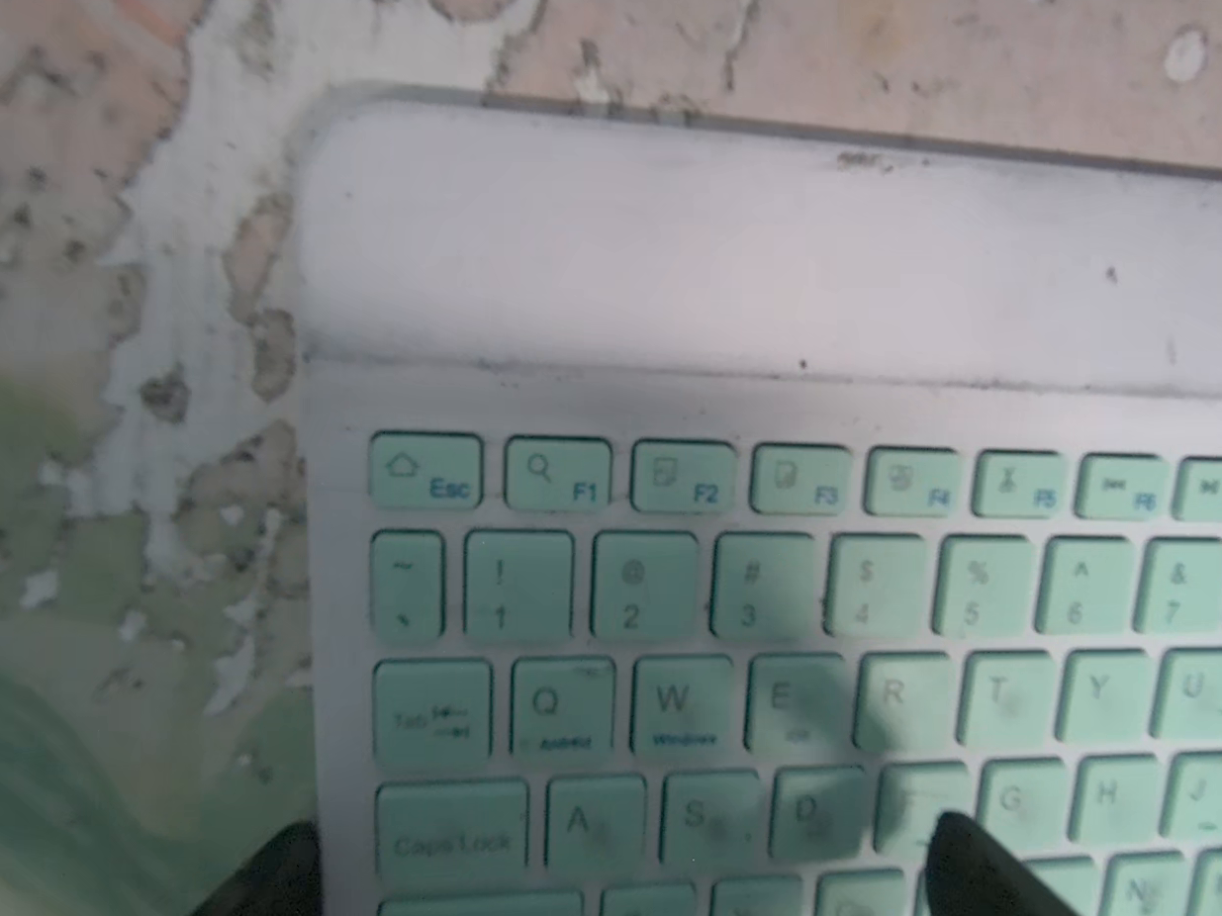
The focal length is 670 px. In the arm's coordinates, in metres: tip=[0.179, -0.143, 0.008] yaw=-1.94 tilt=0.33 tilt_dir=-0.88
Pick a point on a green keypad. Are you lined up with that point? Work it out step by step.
Green keypad: pixel (987, 569)
Where the gripper would land: (634, 806)
Offset right in the picture ≈ 0.048 m
Offset up in the picture ≈ 0.032 m
Picture right, in the arm's axes = (cos(yaw), sin(yaw)) = (cos(-1.94), sin(-1.94)) = (-0.361, -0.933)
Picture up, in the arm's axes = (-sin(yaw), cos(yaw)) = (0.933, -0.361)
Move = offset right × picture right + offset up × picture up = 0.048 × (-0.361, -0.933) + 0.032 × (0.933, -0.361) = (0.013, -0.056) m
Goal = tip + move = (0.179, -0.143) + (0.013, -0.056) = (0.192, -0.199) m
Distance to move = √(0.013² + (-0.056)²) = 0.057 m
Lined up (within 0.02 m)? 0.057 ≥ 0.02, so no
